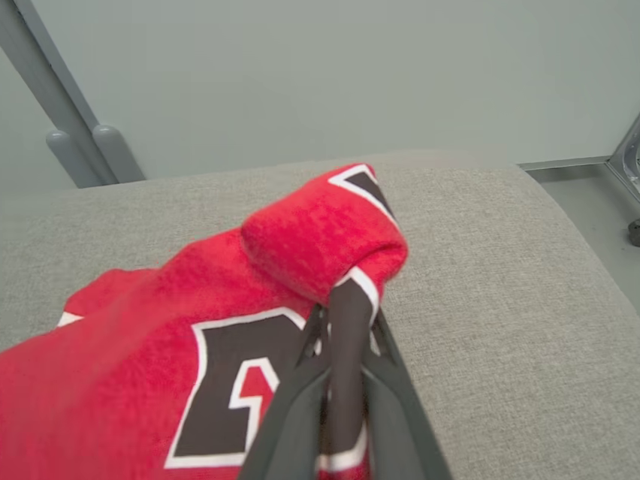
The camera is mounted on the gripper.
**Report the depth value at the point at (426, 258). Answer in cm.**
24.7 cm

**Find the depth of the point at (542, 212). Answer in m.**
0.292 m

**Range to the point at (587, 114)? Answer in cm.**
67.9 cm

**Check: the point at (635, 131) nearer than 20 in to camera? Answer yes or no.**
no

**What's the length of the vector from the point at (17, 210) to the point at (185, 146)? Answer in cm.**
36.7 cm

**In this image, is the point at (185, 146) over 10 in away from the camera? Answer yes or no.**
yes

